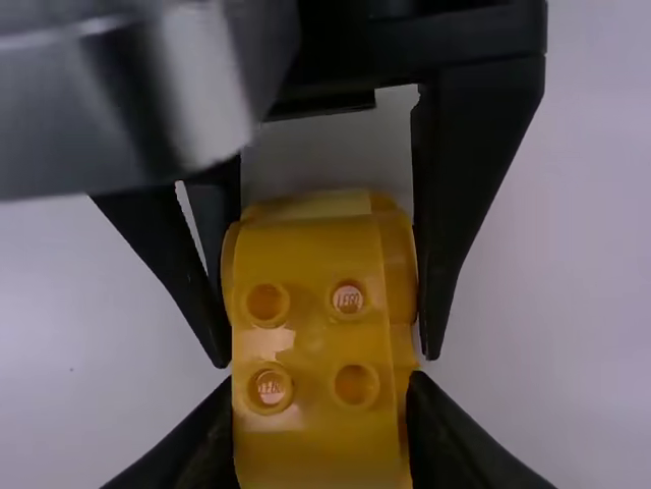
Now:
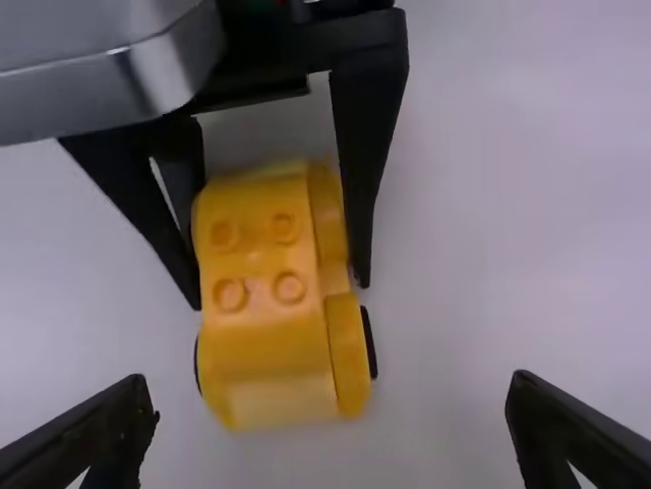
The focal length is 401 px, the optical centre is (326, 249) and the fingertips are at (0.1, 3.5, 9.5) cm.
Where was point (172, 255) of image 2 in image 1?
[194, 303]
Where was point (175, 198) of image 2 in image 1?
[204, 231]
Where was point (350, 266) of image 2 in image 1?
[414, 326]
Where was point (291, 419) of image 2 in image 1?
out of view
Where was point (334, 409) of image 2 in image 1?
out of view
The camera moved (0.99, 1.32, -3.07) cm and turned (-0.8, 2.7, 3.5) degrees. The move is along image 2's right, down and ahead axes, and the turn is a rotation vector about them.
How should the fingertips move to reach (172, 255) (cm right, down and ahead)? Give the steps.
Match in image 1: (194, 303)
Lens distortion: small
Without the rotation = (194, 303) rotated by (0.8, -2.7, -3.5) degrees = (176, 307)
Parallax in y = 307 - 255 = 52 px
Pixels from centre = 307 - 249 = 58 px
Depth = (focal length · move down - pixels from centre · move ahead) / parallax = (401 · 1.32 - 58 · (-3.07)) / 52 = (529.32 - (-178.06)) / 52 = 707.38 / 52 = 13.6 cm
Right of the camera = (x - centre x) · depth / focal length = (172 - 326) · 13.6 / 401 = -5.2 cm
Down from the camera = (y - centre y) · depth / focal length = (255 - 249) · 13.6 / 401 = 0.2 cm
Offset = (right, down, depth) - fingertips = (-5.2, 0.2, 13.6) - (0.1, 3.5, 9.5) = (-5.3, -3.3, 4.1) cm
Between the fingers? no
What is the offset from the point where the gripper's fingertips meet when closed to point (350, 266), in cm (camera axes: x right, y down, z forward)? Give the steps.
Match in image 1: (414, 326)
Lens distortion: small
Without the rotation = (414, 326) rotated by (0.8, -2.7, -3.5) degrees = (398, 315)
Parallax in y = 315 - 266 = 49 px
Pixels from centre = 315 - 249 = 66 px
Depth = (focal length · move down - pixels from centre · move ahead) / parallax = (401 · 1.32 - 66 · (-3.07)) / 49 = (529.32 - (-202.62)) / 49 = 731.94 / 49 = 14.9 cm
Right of the camera = (x - centre x) · depth / focal length = (350 - 326) · 14.9 / 401 = 0.9 cm
Down from the camera = (y - centre y) · depth / focal length = (266 - 249) · 14.9 / 401 = 0.6 cm
Offset = (right, down, depth) - fingertips = (0.9, 0.6, 14.9) - (0.1, 3.5, 9.5) = (0.8, -2.9, 5.4) cm
Between the fingers? no
